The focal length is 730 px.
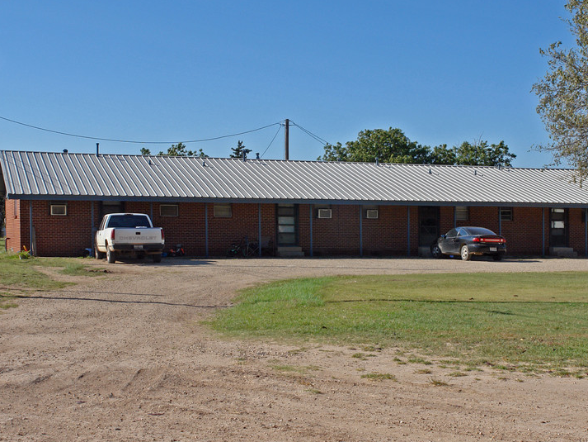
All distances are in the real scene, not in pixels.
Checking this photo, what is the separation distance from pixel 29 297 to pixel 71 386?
861cm

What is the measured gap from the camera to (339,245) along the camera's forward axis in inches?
1342

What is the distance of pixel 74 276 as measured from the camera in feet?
67.8

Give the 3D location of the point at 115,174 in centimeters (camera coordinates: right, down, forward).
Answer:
(-795, -208, 3363)

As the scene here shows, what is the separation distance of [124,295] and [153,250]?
34.8ft

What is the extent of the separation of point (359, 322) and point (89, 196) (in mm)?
20759

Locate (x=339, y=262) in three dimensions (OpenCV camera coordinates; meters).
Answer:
(1.80, 1.63, 29.00)

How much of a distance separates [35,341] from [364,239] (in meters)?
25.3

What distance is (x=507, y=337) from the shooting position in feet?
32.1

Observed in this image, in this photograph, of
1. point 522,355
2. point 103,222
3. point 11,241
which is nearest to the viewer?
point 522,355

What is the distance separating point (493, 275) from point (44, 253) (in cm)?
1781

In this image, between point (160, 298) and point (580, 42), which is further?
point (580, 42)

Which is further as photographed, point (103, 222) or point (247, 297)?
point (103, 222)

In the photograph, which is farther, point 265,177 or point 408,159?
point 408,159

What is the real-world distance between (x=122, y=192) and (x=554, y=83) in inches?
699

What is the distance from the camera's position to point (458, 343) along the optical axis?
946 centimetres

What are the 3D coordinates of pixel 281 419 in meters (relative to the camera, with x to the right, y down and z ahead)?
(-0.09, 1.59, 5.96)

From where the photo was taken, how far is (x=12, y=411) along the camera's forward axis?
629 centimetres

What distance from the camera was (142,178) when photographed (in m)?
33.6

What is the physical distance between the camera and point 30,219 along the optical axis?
29899mm

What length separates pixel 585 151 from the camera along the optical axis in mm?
21594

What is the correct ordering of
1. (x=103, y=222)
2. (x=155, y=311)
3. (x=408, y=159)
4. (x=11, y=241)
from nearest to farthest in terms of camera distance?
(x=155, y=311)
(x=103, y=222)
(x=11, y=241)
(x=408, y=159)

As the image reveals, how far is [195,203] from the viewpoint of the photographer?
105 feet
